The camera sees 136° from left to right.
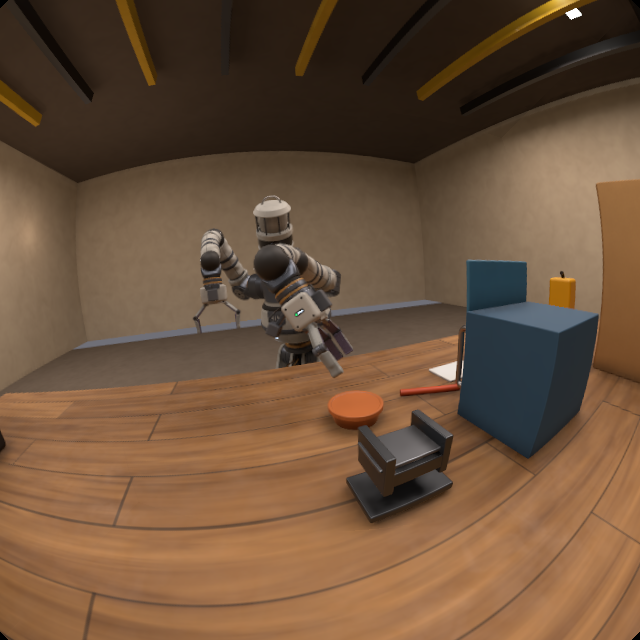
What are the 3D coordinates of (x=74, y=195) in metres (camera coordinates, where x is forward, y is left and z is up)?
(4.278, 6.241, 3.165)

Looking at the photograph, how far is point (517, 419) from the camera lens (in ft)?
1.021

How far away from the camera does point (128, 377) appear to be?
111.96 inches

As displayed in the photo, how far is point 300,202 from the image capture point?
6171 millimetres

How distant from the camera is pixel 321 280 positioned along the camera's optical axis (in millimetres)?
892

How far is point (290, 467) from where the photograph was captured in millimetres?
362

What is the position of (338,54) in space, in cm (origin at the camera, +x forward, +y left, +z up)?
(241.7, -25.5, 365.8)

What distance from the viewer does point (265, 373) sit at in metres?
0.751

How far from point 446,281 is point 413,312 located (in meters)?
1.741

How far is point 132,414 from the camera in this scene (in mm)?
502

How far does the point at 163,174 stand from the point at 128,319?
3627 millimetres

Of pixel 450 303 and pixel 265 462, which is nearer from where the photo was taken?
pixel 265 462

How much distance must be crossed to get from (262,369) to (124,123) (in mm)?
4945

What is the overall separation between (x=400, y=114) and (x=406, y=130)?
77.5 cm

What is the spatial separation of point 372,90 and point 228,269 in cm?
447.9

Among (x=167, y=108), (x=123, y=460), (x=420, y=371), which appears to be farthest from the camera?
(x=167, y=108)

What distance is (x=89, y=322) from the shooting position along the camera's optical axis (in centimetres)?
507.9

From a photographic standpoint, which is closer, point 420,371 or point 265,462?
point 265,462

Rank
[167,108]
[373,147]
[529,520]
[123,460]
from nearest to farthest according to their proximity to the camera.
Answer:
[529,520], [123,460], [167,108], [373,147]

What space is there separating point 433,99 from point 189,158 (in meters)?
5.512

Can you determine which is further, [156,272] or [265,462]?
[156,272]

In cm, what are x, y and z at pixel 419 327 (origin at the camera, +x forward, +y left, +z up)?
(443.2, -171.7, -12.9)

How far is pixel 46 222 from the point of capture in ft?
10.921
